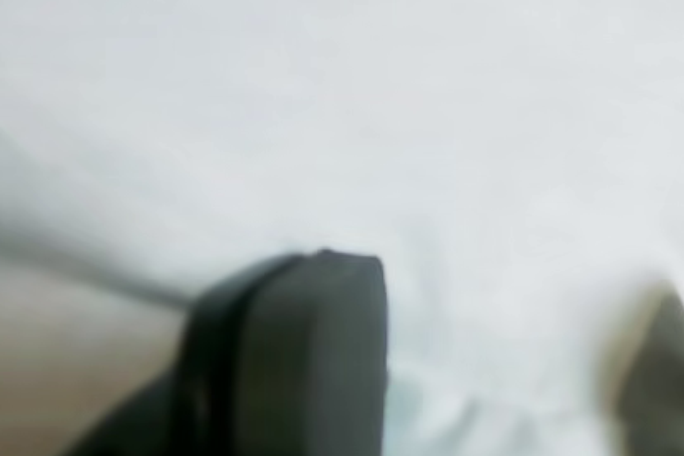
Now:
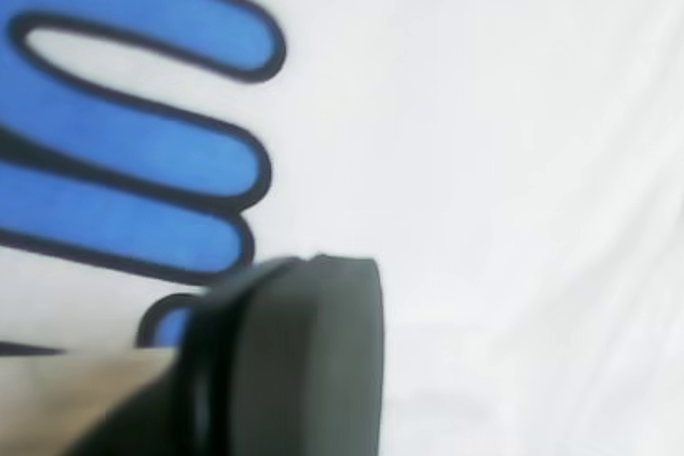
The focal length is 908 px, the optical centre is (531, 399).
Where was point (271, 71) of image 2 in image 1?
out of view
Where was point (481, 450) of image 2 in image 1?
out of view
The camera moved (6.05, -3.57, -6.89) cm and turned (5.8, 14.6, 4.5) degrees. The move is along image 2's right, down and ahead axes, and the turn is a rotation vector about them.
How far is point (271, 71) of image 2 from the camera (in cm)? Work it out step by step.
Same point in image 1: out of view, so can't triangulate
Depth ≈ 19.6 cm
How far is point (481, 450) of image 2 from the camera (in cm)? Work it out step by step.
Same point in image 1: out of view, so can't triangulate
Depth ≈ 21.9 cm
